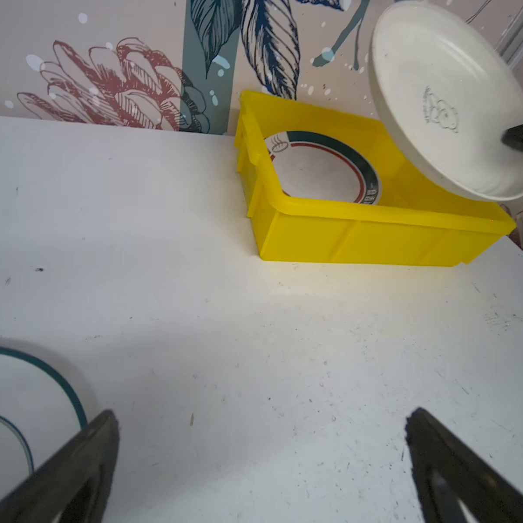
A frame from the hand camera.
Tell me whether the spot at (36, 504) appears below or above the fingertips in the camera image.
below
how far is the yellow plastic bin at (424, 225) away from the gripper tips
34.5 cm
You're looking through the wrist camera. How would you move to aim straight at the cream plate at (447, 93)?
right 19.3 cm, up 9.1 cm
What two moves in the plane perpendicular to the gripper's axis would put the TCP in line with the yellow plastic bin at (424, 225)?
right 20.5 cm, down 4.4 cm
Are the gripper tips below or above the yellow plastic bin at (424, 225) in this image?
below
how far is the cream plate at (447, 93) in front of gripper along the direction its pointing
27.1 cm
